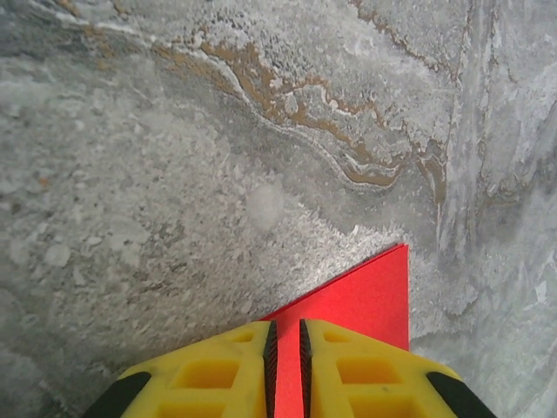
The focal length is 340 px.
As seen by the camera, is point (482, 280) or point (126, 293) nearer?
point (126, 293)

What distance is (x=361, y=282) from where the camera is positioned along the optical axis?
12.1 centimetres

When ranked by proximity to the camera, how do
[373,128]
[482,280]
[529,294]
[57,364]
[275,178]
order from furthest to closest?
[529,294] > [482,280] > [373,128] > [275,178] > [57,364]

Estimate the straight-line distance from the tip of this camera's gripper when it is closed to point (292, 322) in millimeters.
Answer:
9

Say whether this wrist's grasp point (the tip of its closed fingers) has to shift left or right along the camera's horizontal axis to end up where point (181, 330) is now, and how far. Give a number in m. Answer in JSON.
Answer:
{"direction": "left", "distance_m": 0.025}

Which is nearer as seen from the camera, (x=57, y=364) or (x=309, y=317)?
(x=57, y=364)

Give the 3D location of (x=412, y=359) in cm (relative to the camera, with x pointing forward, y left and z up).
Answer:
(6.7, -2.5, -2.9)

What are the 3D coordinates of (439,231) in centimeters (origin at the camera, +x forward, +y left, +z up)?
(15.6, -7.2, -1.0)

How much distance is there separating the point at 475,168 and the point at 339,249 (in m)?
0.108

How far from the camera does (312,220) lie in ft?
0.338

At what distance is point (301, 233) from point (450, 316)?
0.389 ft

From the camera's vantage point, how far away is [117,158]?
0.067 meters

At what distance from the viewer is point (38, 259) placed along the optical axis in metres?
0.060

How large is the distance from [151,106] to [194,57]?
1.5 cm

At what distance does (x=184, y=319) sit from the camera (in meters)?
0.079

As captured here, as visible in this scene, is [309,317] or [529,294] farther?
[529,294]

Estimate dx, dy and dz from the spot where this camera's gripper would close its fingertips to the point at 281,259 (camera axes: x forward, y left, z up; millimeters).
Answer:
(4, 2, 21)

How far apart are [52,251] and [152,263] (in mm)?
19

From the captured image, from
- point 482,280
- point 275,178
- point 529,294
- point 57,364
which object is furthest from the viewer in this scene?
point 529,294

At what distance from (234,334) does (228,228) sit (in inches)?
0.98

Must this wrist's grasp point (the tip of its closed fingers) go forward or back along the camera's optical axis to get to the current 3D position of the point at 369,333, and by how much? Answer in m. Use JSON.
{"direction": "forward", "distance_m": 0.035}

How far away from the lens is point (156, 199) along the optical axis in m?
0.072

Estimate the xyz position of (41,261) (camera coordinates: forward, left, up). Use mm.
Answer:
(60, 43, -9)

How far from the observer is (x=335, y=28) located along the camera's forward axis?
101 millimetres

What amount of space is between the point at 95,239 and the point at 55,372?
2.6 cm

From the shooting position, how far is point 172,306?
77 mm

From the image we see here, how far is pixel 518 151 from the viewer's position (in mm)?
216
